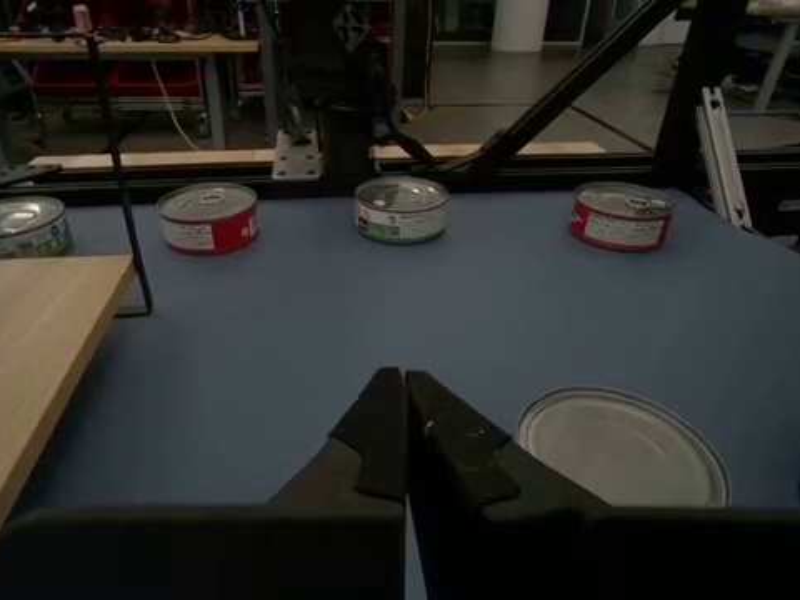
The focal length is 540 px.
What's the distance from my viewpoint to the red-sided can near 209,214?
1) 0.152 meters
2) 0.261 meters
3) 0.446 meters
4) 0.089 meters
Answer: 3
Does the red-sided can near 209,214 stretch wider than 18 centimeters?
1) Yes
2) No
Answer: 2
